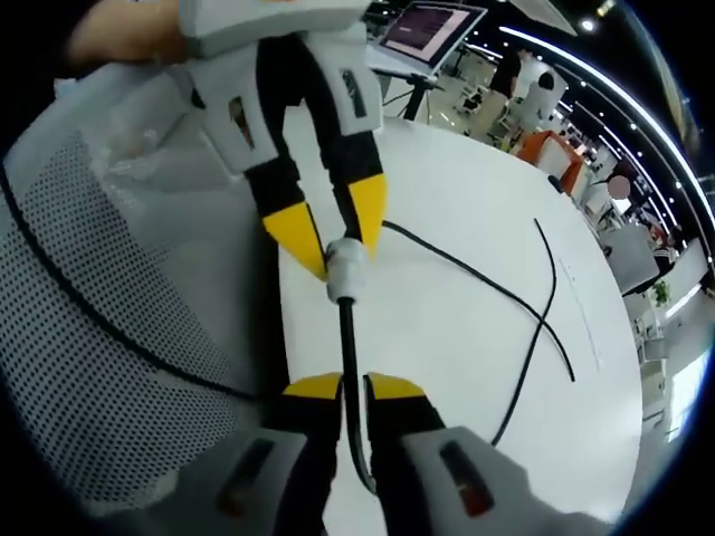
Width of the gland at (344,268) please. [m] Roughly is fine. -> 0.02 meters
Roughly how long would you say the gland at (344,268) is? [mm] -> 31 millimeters
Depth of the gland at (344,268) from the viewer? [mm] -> 117 millimeters
